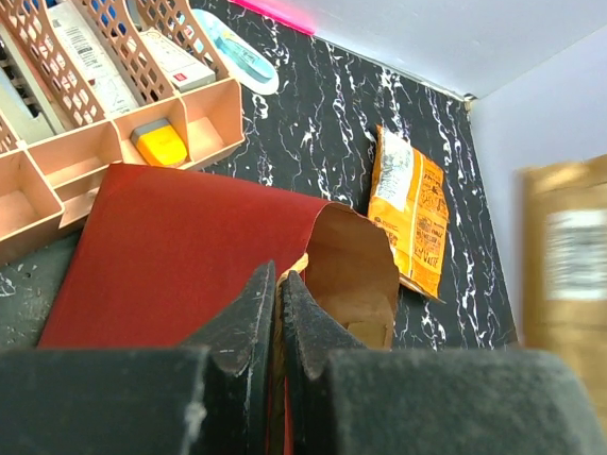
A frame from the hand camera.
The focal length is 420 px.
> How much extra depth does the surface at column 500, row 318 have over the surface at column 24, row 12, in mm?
about 397 millimeters
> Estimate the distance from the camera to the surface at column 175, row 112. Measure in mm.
about 442 millimeters
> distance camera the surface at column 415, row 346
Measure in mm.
about 638 millimeters
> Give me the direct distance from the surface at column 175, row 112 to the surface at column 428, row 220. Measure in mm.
about 445 millimeters
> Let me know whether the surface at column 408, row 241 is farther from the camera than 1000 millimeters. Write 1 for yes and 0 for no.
0
